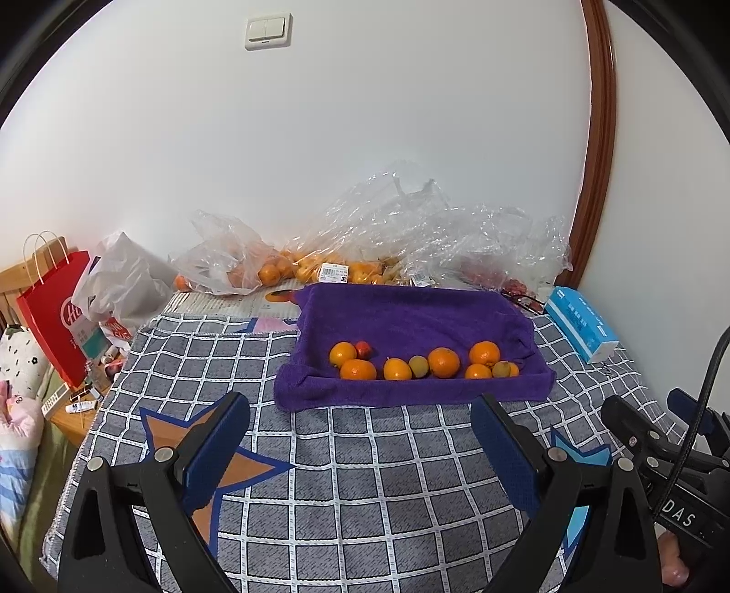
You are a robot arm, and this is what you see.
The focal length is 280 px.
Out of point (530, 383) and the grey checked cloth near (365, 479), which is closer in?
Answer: the grey checked cloth near (365, 479)
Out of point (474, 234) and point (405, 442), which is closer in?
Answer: point (405, 442)
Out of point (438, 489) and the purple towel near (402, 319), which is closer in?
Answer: point (438, 489)
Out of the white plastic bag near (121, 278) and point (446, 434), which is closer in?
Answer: point (446, 434)
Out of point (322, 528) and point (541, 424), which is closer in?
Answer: point (322, 528)
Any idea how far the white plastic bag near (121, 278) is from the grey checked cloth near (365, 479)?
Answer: around 22 in
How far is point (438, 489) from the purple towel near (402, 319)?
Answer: around 11 in
